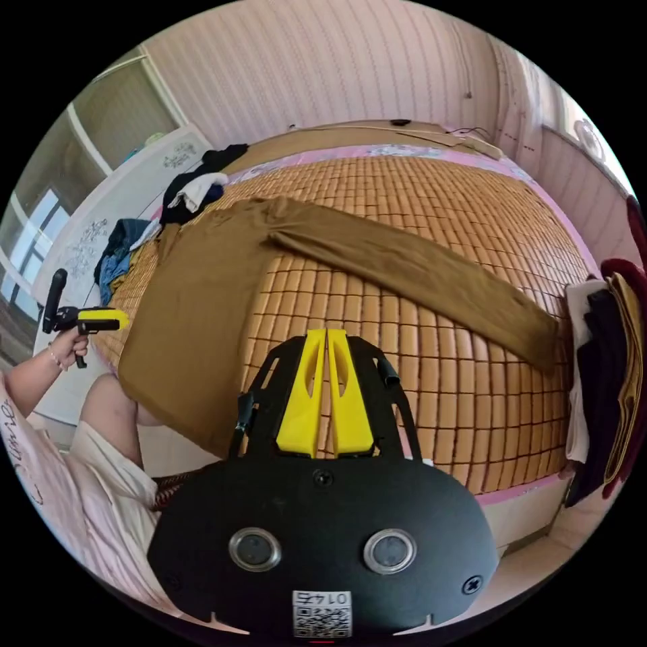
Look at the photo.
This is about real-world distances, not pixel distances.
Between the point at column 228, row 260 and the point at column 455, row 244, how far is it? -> Roughly 43 cm.
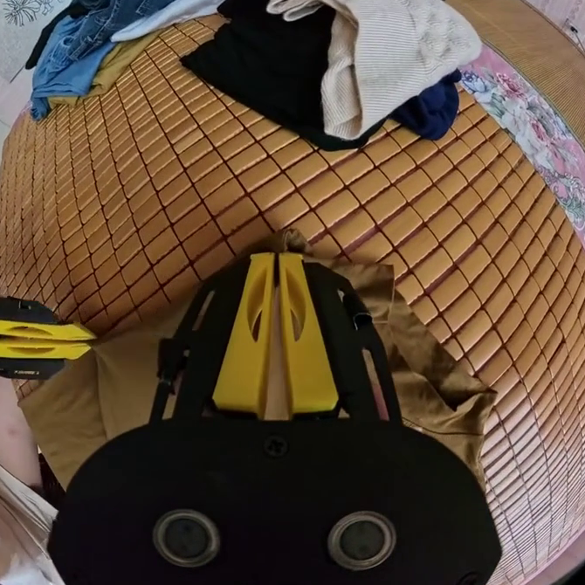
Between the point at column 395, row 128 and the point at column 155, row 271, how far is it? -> Roughly 27 cm.
